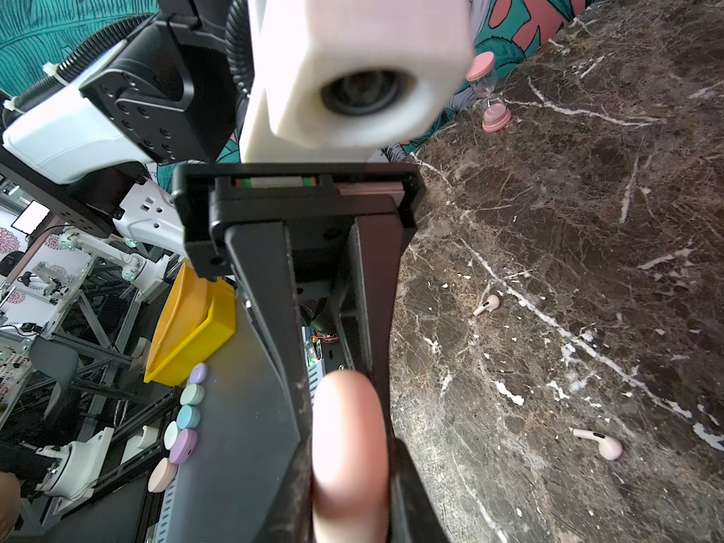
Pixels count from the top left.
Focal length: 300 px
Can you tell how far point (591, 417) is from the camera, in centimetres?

Maybe 27.6 cm.

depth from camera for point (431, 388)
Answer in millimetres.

369 mm or so.

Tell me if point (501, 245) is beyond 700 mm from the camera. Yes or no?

No

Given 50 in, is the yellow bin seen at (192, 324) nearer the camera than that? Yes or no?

Yes

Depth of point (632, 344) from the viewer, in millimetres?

About 285 mm from the camera.

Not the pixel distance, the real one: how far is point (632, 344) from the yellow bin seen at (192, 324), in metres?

It comes to 0.698 m.

